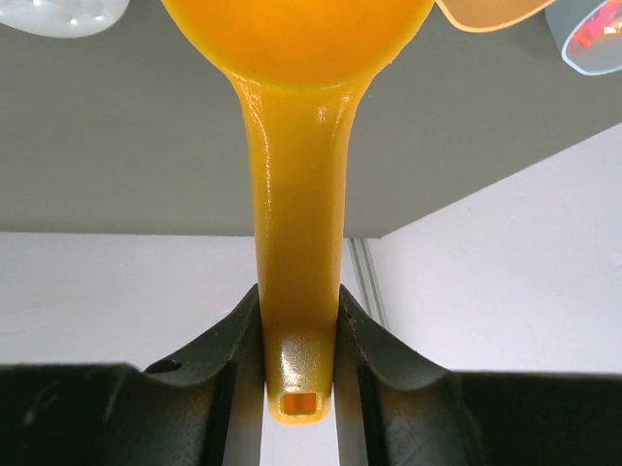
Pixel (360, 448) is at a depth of 0.067 meters.
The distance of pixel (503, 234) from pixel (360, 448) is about 0.620 meters.
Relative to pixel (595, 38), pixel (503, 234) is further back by 0.325 meters.
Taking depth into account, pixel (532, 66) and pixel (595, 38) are 0.052 meters apart.
